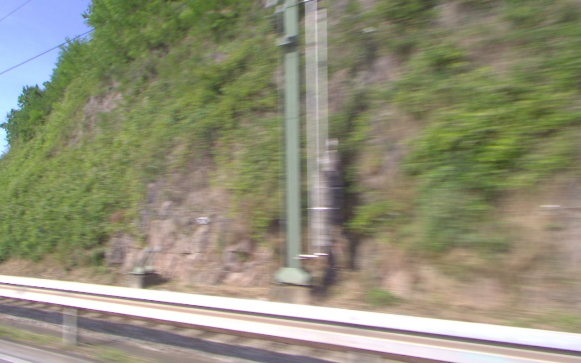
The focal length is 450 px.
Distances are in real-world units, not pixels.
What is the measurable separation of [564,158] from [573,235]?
1319 mm

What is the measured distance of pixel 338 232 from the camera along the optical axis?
10680 millimetres

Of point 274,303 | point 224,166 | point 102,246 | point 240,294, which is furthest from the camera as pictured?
point 102,246

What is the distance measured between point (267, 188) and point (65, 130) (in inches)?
783

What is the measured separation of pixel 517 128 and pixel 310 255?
4729 millimetres

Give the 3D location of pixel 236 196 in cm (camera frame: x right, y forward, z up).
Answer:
(-155, 1256, -41)

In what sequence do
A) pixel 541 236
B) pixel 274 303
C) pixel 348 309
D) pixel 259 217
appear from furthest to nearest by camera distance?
pixel 259 217, pixel 274 303, pixel 348 309, pixel 541 236

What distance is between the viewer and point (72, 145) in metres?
23.6

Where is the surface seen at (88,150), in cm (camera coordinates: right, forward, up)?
(-960, 2067, 146)

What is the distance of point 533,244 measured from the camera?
27.8ft

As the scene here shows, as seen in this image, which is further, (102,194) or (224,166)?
(102,194)

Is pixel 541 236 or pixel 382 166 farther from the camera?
pixel 382 166

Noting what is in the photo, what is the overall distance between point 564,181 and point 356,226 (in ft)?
12.6

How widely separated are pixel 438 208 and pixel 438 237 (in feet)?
1.79

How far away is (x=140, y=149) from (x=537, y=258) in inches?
535

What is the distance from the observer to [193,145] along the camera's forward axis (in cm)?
1471

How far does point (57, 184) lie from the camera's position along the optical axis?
19.0 metres

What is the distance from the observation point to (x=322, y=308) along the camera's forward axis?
9516 mm

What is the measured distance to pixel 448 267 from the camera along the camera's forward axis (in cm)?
903

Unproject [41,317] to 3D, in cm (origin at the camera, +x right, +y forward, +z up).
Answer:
(-430, 720, -224)

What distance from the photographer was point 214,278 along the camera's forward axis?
11760mm

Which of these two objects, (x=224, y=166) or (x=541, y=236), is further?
(x=224, y=166)

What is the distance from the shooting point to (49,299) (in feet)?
18.6
